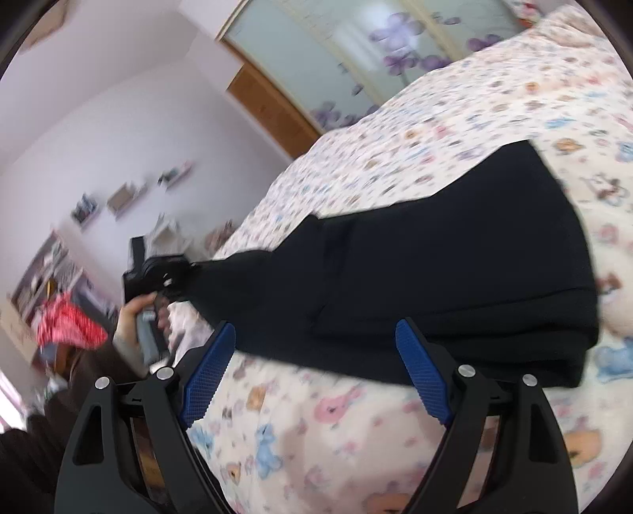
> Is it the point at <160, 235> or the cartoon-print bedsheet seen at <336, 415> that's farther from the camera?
The point at <160, 235>
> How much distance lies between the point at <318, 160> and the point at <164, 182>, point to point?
2.11 metres
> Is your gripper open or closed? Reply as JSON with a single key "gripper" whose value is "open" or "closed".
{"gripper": "open"}
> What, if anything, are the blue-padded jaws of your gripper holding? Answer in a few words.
Nothing; the jaws are empty.
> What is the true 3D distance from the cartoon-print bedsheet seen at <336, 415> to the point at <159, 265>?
0.31 metres
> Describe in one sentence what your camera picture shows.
A folded black piece of fabric lies on a bed with a cartoon-animal print sheet, while a person's hand holds another black gripper at the fabric's left end, with shelves and a floral-patterned wardrobe in the background.
